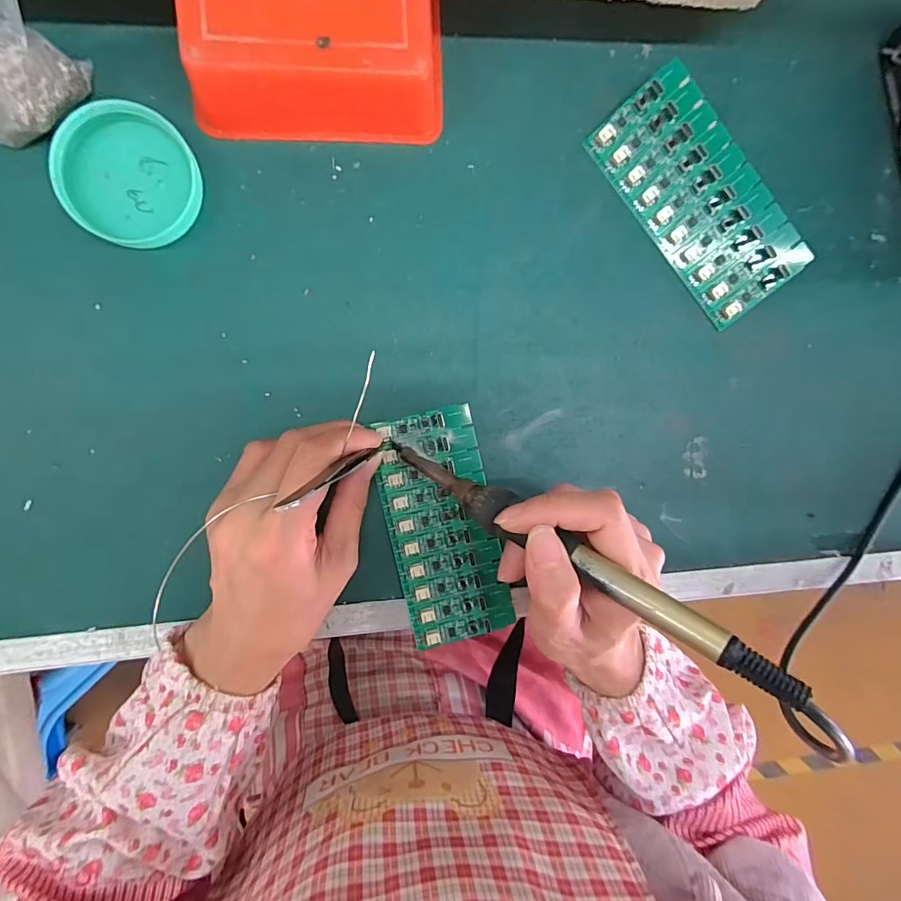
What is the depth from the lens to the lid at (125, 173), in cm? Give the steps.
Edges: (48, 173), (202, 174)
Physical size across the view ≈ 8.0 cm
Size in the image = sqrt((202 - 48)^2 + (174 - 173)^2) = 154 px
Focal length ≈ 460 px
Depth = focal length * physical size / size in the image = 460 * 8.0 / 154 = 23.9 cm
